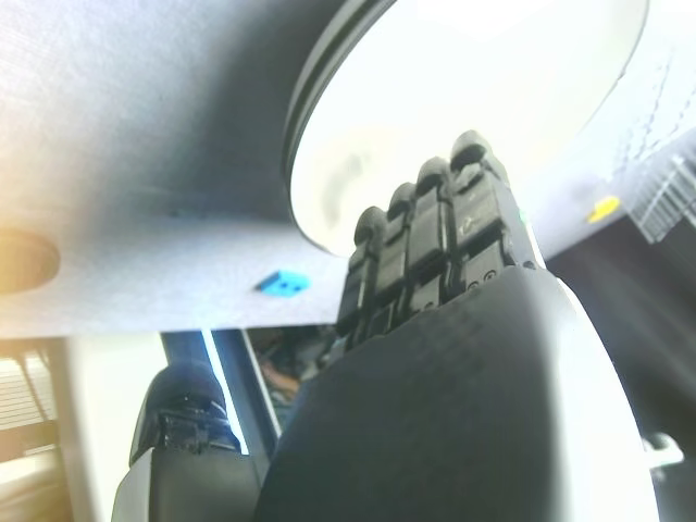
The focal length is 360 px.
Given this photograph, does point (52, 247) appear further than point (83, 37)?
Yes

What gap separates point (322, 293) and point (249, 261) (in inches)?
5.19

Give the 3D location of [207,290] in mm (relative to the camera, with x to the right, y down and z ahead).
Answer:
(-125, 10, 270)

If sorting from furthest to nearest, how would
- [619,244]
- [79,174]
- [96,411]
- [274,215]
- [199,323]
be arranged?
[619,244] > [96,411] > [199,323] > [274,215] > [79,174]

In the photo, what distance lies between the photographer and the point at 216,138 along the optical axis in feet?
0.514

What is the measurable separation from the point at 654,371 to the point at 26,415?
1.208 m

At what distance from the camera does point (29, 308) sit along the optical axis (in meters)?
0.193

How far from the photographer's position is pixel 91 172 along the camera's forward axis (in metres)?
0.143

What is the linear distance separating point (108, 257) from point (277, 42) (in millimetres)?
142

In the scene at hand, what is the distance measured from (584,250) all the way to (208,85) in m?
0.933

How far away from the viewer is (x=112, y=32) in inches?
4.16

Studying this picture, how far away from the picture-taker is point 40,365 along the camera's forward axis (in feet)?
1.725

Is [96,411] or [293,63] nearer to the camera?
[293,63]

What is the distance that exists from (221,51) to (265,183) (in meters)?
0.075

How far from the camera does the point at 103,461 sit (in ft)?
1.426

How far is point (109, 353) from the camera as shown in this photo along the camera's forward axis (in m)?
0.482

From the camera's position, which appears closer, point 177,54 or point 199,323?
point 177,54

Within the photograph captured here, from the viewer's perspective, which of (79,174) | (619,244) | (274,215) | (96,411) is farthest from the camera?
(619,244)

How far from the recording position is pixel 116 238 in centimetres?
18.1

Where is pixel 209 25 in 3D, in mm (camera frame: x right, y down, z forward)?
(-54, -83, 117)

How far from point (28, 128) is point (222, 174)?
7.3cm

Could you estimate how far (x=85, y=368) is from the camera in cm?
46.7

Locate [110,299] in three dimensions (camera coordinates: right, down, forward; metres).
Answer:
(-0.165, 0.014, 0.224)
